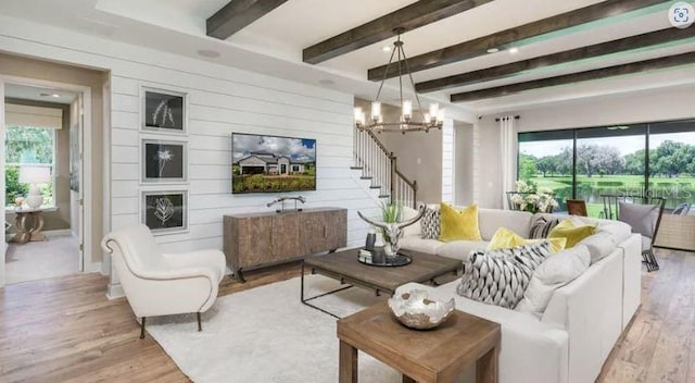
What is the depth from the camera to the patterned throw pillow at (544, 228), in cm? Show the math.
Opposite edges: (532, 223), (558, 223)
Real size across the line of sight ≈ 29.8 cm
Size in pixels = 558 - 532 = 26 px
Focal length ≈ 370 px
Distance = focal length * real size / size in pixels = 370 * 29.8 / 26 = 424.1 cm
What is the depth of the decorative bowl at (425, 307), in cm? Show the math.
Opposite edges: (387, 300), (450, 316)
Real size across the line of sight ≈ 31.1 cm
Size in pixels = sqrt((450 - 387)^2 + (316 - 300)^2) = 65 px
Distance = focal length * real size / size in pixels = 370 * 31.1 / 65 = 177.0 cm
